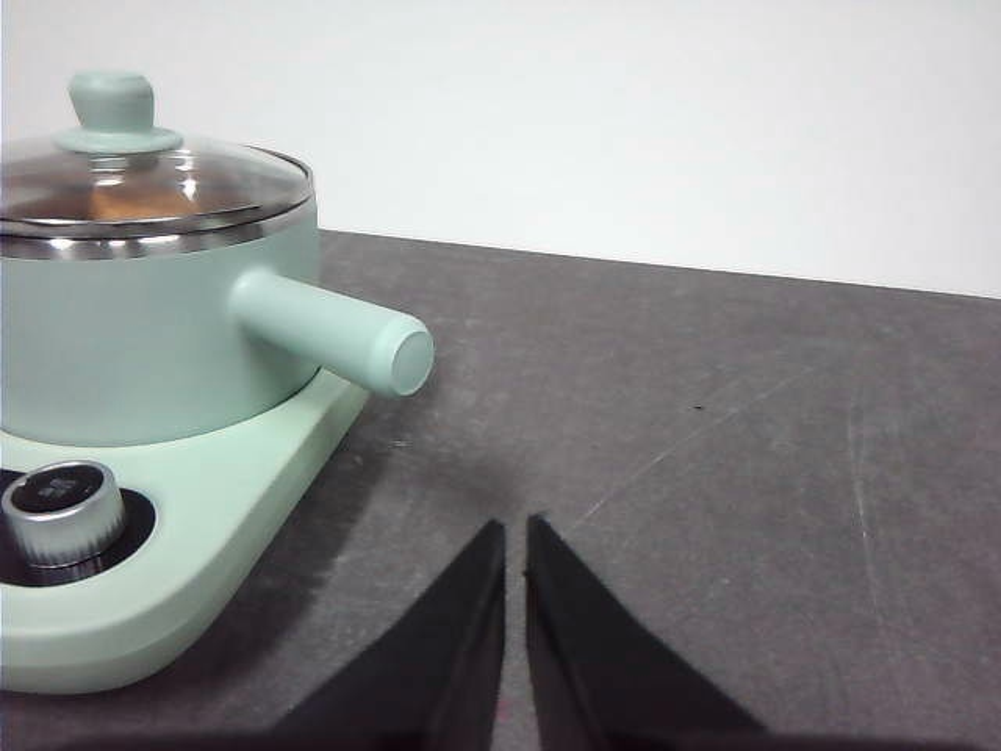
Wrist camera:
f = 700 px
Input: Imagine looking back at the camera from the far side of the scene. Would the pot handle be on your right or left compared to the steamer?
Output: Left.
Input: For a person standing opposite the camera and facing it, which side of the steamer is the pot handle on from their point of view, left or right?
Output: Left.
